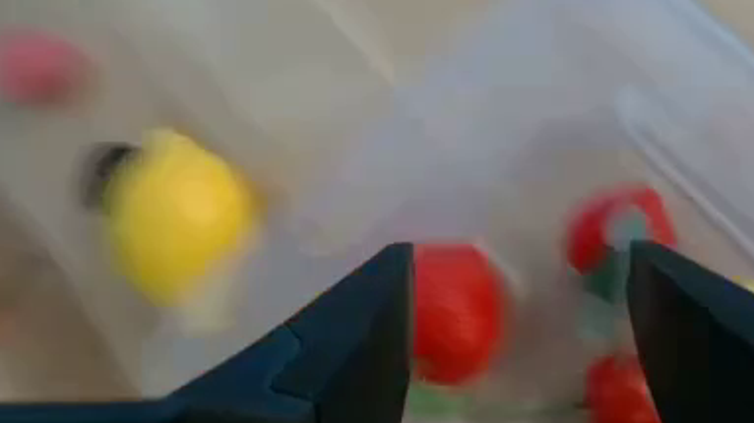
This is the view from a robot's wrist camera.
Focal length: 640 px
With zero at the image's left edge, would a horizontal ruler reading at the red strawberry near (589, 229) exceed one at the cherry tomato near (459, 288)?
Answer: yes
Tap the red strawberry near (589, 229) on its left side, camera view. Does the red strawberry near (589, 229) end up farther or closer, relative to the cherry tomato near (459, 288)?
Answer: farther
